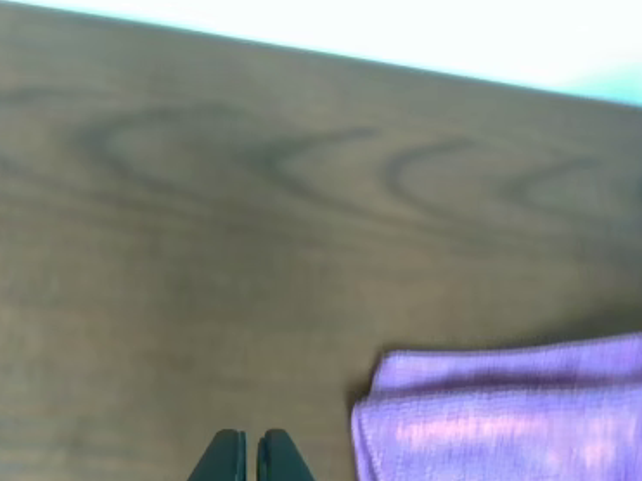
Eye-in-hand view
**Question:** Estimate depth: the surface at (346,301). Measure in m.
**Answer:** About 0.35m from the camera.

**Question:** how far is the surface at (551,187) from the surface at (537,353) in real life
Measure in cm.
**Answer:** Straight line: 15cm.

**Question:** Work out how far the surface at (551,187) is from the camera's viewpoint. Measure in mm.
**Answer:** Its depth is about 466mm.

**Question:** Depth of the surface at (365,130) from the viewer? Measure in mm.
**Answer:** Around 418mm.

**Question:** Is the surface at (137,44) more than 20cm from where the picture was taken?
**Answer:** yes

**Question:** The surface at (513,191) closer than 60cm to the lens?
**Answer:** yes

